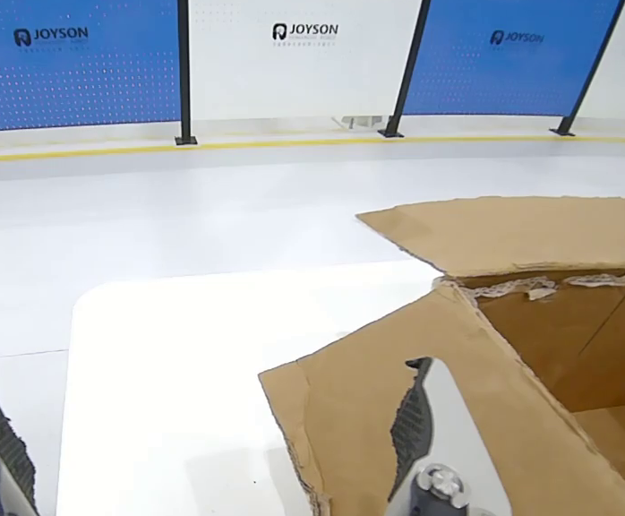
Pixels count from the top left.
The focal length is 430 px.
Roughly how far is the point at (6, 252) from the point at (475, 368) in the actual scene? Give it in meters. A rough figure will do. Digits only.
1.9
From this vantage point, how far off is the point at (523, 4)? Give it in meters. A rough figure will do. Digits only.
3.3
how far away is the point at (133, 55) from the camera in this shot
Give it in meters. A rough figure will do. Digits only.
2.5
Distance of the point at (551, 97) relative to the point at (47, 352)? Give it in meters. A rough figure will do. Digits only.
3.9
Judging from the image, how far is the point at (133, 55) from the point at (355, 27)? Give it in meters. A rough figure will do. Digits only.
1.3
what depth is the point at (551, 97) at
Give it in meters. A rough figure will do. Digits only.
3.8
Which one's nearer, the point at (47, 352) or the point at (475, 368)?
point at (475, 368)
